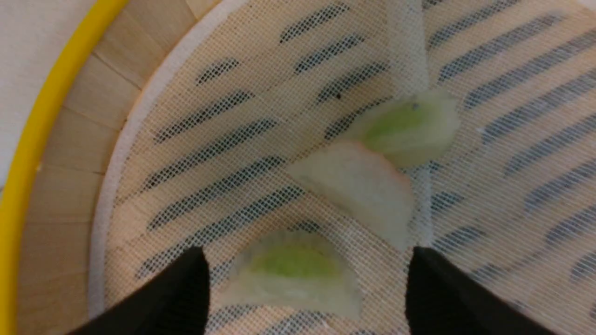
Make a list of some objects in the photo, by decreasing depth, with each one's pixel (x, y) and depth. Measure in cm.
1. yellow-rimmed steamer basket: [161, 129]; 15.2 cm
2. green and white vegetable piece: [417, 129]; 14.7 cm
3. green and white vegetable piece: [359, 181]; 14.6 cm
4. green and white vegetable piece: [299, 269]; 14.1 cm

